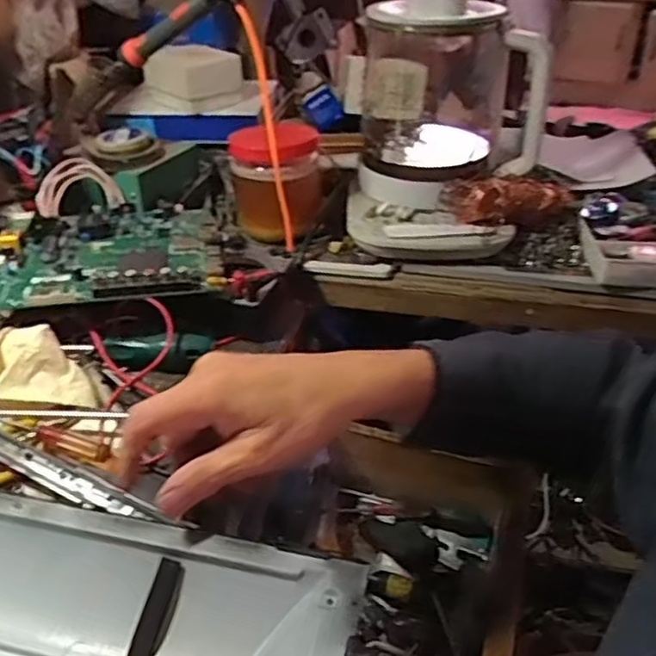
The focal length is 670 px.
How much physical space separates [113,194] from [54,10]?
0.242m

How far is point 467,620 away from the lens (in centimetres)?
51.4

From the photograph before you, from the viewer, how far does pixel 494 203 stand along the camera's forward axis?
0.656 meters

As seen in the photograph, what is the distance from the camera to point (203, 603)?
37.2cm

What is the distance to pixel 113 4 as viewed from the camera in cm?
97.3

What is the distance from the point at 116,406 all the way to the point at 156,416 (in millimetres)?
149

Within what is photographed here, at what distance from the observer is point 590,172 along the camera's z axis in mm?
729

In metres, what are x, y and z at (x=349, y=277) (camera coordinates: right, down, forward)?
(0.021, -0.051, 0.672)

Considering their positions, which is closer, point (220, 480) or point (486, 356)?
point (220, 480)

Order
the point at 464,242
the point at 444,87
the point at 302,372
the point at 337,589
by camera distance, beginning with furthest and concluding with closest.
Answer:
the point at 444,87, the point at 464,242, the point at 302,372, the point at 337,589

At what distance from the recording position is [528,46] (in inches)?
25.28

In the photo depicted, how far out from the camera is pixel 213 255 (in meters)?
0.609

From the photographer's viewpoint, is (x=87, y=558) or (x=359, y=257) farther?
(x=359, y=257)

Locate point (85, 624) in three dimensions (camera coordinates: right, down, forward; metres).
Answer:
(-0.135, 0.165, 0.372)

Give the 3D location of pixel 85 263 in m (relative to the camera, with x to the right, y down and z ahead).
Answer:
(-0.216, -0.058, 0.596)

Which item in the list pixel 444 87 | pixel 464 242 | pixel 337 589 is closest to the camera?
pixel 337 589

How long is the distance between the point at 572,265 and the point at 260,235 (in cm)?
32.0

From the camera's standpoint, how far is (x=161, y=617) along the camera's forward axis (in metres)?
0.369

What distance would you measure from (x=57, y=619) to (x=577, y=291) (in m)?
0.502

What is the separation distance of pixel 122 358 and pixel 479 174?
0.386 metres

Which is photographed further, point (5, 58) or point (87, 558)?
point (5, 58)

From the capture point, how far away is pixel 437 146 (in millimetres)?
743

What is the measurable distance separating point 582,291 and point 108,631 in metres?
0.486
